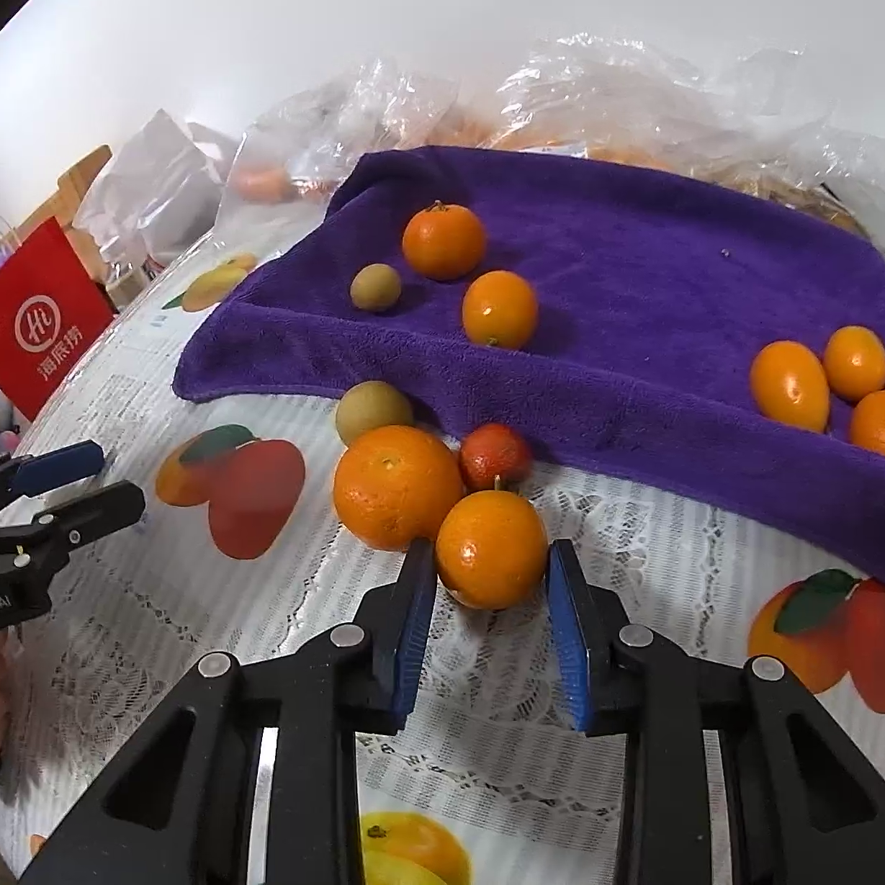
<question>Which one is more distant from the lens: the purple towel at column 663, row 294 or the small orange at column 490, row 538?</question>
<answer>The purple towel.</answer>
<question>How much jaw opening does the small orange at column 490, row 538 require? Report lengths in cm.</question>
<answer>About 2.9 cm across.</answer>
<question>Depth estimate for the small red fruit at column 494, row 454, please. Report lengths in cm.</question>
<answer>Around 13.4 cm.</answer>
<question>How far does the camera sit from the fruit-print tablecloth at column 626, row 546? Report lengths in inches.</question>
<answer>The depth is 5.3 in.</answer>
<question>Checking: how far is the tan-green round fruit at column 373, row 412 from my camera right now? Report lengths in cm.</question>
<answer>14.4 cm.</answer>
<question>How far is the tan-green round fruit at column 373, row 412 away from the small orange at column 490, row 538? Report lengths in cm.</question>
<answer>6.4 cm or so.</answer>
